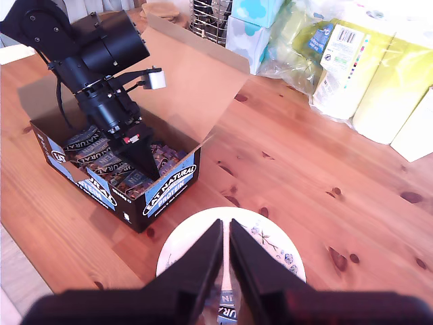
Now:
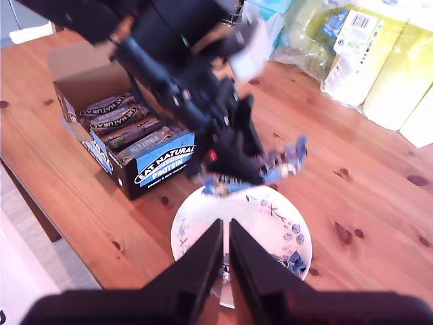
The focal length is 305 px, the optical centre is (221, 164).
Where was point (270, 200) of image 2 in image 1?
[261, 228]
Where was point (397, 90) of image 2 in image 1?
[386, 104]
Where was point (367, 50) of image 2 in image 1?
[355, 65]
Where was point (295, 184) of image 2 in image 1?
[287, 207]
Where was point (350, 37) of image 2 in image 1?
[336, 52]
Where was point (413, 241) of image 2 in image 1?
[410, 264]
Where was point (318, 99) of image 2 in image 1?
[307, 114]
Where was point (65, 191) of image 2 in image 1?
[44, 227]
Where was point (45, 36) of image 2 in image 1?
[25, 58]
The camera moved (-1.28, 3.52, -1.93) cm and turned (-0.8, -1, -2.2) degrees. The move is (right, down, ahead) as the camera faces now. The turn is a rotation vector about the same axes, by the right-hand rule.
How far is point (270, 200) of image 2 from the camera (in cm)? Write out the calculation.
Same point in image 1: (261, 228)
Lens distortion: small
With the camera's turn undone = (261, 228) rotated by (0.8, 1, 2.2) degrees = (264, 225)
Shift in y = 225 − 200 = 25 px
Pixels from centre = 225 − 164 = 61 px
Depth = (focal length × move down − pixels from centre × move ahead) / shift = (305 × 3.52 − 61 × (-1.93)) / 25 = (1073.6 − (-117.73)) / 25 = 1191.33 / 25 = 47.7 cm
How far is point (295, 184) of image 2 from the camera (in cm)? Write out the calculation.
Same point in image 1: (287, 207)
Lens distortion: small
With the camera's turn undone = (287, 207) rotated by (0.8, 1, 2.2) degrees = (291, 205)
Shift in y = 205 − 184 = 21 px
Pixels from centre = 205 − 164 = 41 px
Depth = (focal length × move down − pixels from centre × move ahead) / shift = (305 × 3.52 − 41 × (-1.93)) / 21 = (1073.6 − (-79.13)) / 21 = 1152.73 / 21 = 54.9 cm
